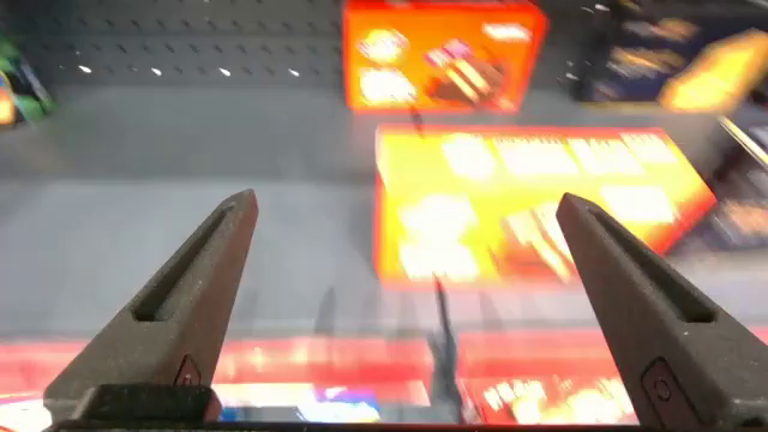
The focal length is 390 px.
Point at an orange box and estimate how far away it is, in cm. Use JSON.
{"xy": [441, 55], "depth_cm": 39.0}
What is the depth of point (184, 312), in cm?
7.7
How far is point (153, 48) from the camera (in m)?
0.411
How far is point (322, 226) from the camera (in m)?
0.321
